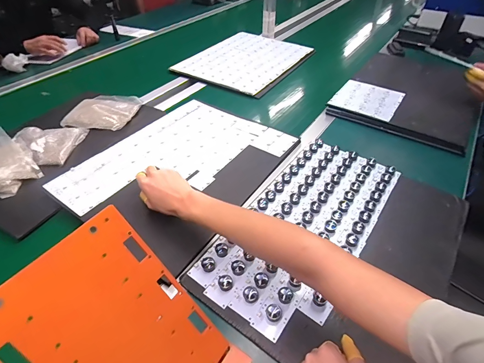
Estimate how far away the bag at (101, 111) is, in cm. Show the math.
Edge pixels: (60, 124), (142, 103)
Physical span ≈ 24.2 cm
Span in pixels = sqrt((142 - 60)^2 + (124 - 103)^2) = 85 px
Focal length ≈ 300 px
Distance = focal length * physical span / span in pixels = 300 * 24.2 / 85 = 85.4 cm
